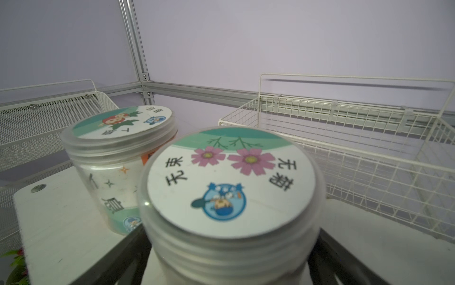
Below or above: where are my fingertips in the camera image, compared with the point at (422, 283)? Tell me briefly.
In the camera image, the fingertips are above the point at (422, 283).
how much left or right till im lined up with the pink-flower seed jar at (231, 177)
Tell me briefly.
0.002 meters right or so.
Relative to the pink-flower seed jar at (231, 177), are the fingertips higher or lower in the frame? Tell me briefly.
In the frame, the fingertips appear lower than the pink-flower seed jar at (231, 177).
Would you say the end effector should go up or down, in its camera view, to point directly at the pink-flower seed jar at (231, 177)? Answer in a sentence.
Nudge it up.
